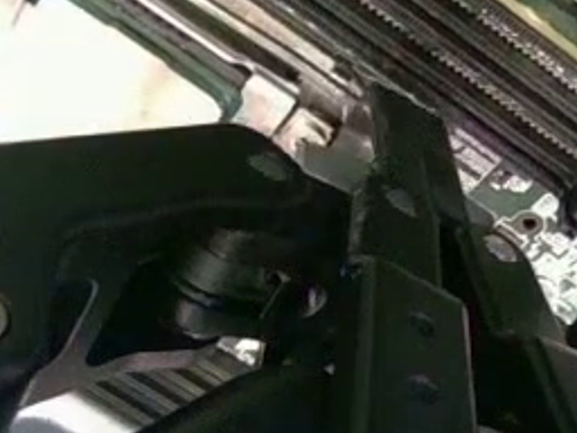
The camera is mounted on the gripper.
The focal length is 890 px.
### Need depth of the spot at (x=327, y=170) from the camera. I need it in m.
0.13 m

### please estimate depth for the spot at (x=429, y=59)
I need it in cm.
16 cm

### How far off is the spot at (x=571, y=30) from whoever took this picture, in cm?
14 cm

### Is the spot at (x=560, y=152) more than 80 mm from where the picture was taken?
Yes

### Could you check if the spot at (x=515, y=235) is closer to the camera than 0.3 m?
Yes

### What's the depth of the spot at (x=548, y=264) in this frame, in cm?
18 cm

